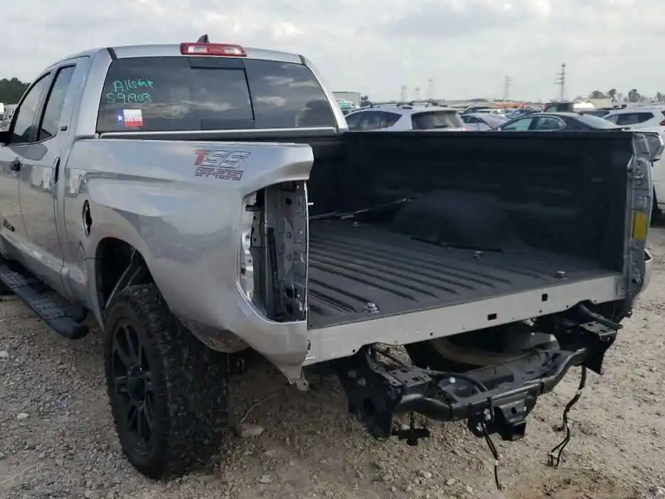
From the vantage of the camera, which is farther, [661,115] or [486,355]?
[661,115]

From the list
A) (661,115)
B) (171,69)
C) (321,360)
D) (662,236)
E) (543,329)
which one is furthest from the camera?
(661,115)

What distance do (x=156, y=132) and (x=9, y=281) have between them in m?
2.12

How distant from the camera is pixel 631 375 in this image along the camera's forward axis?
15.4 feet

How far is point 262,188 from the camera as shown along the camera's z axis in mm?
2495

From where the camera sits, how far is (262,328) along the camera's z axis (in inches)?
98.9

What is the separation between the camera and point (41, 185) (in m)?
4.47

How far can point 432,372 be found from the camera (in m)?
2.86

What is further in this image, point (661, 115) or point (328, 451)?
point (661, 115)

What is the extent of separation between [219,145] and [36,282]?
10.7 ft

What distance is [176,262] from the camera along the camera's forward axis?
112 inches

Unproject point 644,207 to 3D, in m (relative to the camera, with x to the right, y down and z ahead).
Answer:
(1.47, -0.20, 3.44)

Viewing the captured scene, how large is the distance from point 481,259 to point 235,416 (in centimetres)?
161

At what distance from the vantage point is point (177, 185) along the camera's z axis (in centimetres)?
291

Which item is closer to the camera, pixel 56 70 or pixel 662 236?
pixel 56 70

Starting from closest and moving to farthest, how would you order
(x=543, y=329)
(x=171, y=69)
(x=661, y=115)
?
(x=543, y=329) < (x=171, y=69) < (x=661, y=115)

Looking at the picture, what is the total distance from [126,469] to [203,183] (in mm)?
1589

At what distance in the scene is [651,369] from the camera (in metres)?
4.78

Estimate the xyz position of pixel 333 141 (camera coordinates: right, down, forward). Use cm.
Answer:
(1, -78, 504)

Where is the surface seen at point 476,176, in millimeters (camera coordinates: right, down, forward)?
(832, -423, 4116)

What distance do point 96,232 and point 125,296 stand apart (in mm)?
526

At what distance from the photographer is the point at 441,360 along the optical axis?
3.80 m

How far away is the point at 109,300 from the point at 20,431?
1.01 metres
